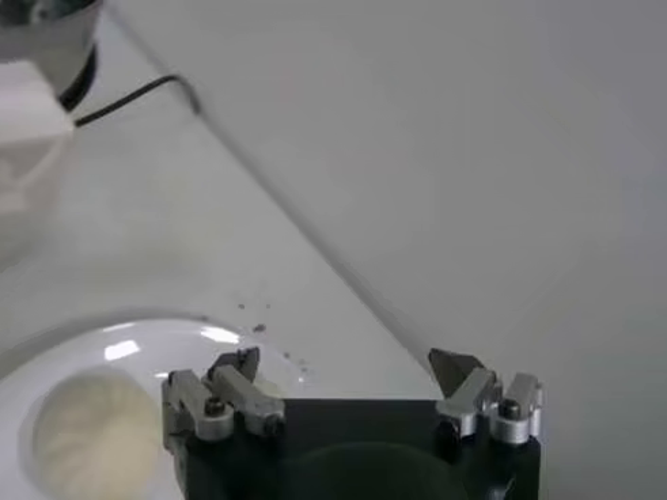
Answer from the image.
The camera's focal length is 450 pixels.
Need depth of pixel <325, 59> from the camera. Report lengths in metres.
0.508 metres, roughly.
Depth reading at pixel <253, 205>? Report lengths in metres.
About 0.512 metres from the camera.
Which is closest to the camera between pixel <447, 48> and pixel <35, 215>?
The nearer one is pixel <35, 215>.
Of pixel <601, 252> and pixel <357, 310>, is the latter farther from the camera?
yes
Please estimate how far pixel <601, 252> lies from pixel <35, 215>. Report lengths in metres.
I'd say 0.504 metres.
